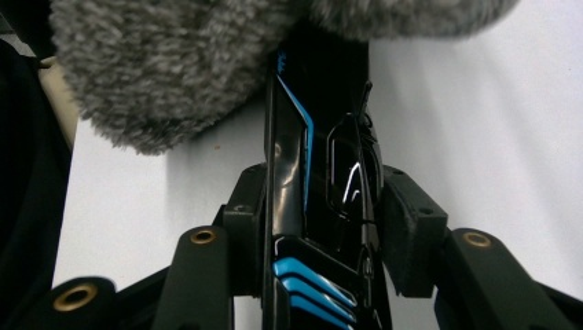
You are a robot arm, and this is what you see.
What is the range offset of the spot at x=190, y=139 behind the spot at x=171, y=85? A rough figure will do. 4cm.
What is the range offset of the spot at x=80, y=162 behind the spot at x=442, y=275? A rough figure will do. 6cm.
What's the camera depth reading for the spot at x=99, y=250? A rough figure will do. 12cm.
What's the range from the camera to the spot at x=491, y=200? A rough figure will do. 13cm.
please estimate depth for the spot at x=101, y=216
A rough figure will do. 12cm.
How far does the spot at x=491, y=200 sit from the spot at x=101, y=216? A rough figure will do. 16cm.
